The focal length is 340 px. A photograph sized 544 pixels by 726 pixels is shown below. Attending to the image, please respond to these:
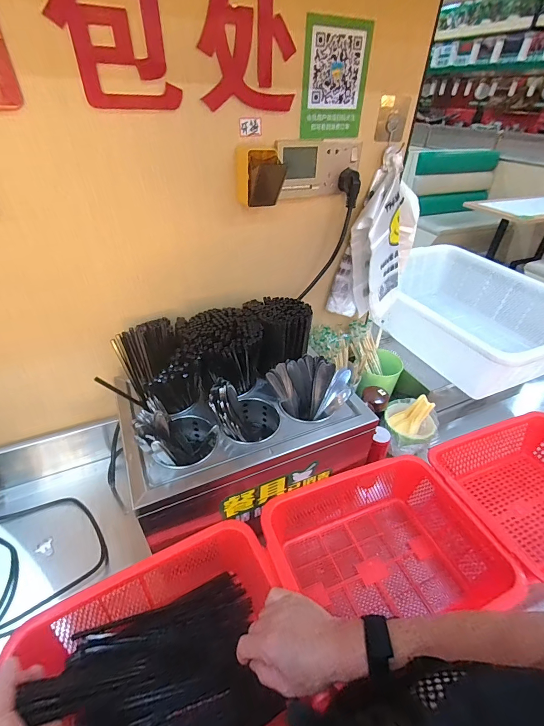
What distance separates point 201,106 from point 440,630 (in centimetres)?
71.4

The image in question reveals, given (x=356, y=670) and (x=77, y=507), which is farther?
(x=77, y=507)

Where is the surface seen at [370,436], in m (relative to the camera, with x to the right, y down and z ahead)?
(0.176, 0.132, 0.612)

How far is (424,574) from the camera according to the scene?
589mm

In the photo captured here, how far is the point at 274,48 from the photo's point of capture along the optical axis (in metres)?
0.483

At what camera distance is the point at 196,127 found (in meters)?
0.497

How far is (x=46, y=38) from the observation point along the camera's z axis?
0.388 meters

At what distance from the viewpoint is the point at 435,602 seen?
0.559 meters

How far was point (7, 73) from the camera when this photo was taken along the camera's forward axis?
390 millimetres

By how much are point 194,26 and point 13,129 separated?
0.262m

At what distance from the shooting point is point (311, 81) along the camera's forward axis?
531 millimetres

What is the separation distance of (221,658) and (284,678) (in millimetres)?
149

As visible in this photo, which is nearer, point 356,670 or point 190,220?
point 356,670

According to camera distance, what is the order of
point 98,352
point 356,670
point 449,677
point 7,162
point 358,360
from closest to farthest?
point 449,677 < point 356,670 < point 7,162 < point 98,352 < point 358,360

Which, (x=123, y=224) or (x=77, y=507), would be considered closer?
(x=123, y=224)

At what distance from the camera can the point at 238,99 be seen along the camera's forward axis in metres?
0.501

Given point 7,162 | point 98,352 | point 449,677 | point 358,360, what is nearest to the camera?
point 449,677

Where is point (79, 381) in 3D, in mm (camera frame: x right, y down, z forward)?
(-356, 35, 630)

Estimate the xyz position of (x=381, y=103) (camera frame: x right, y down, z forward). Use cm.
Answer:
(19.2, -45.4, 59.8)

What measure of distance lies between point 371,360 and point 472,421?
460mm

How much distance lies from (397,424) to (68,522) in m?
0.706

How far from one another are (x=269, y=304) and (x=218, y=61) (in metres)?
0.354

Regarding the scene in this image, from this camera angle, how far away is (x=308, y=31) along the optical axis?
0.492 meters
